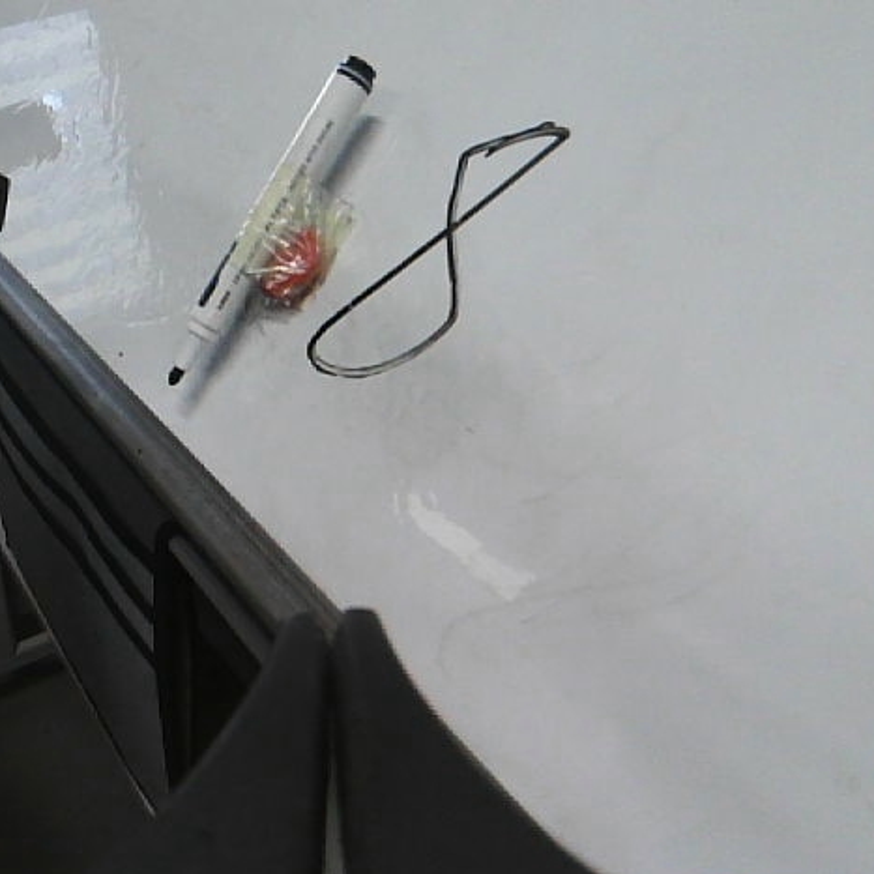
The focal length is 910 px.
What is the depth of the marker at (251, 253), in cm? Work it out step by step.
Physical span ≈ 13.6 cm
Edges: (175, 384), (365, 62)
Apparent span = √((365 − 175)² + (384 − 62)²) = 374 px
Depth = focal length × physical span / apparent span = 910 × 13.6 / 374 = 33.1 cm
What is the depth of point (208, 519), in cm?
32.8
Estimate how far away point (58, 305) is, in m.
0.455
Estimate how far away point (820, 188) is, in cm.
23.7
